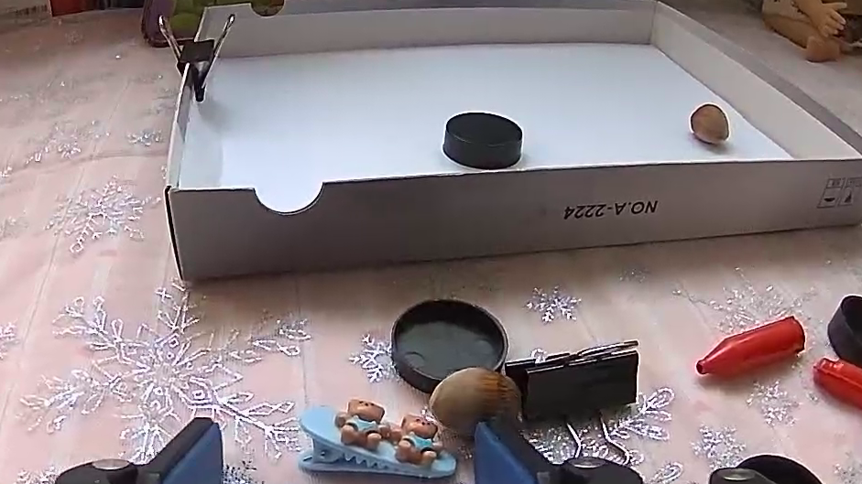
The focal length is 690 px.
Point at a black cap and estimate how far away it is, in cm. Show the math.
Position in the image: (482, 140)
Edges: (444, 137), (521, 144)
Size in the image = sqrt((521 - 444)**2 + (144 - 137)**2) = 77 px
Actual size ~ 3.3 cm
Distance from the camera = focal length * actual size / size in the image = 690 * 3.3 / 77 = 29.6 cm
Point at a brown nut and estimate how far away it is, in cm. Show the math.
Position in the image: (474, 396)
Edges: (433, 417), (515, 384)
Size in the image = sqrt((515 - 433)**2 + (417 - 384)**2) = 88 px
Actual size ~ 2.3 cm
Distance from the camera = focal length * actual size / size in the image = 690 * 2.3 / 88 = 18.0 cm
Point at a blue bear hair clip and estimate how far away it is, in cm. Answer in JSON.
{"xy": [378, 451], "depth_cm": 16.1}
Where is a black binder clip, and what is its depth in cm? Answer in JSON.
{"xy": [583, 373], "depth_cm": 17.3}
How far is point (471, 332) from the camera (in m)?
0.202
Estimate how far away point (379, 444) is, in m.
0.162
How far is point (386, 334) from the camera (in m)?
0.206
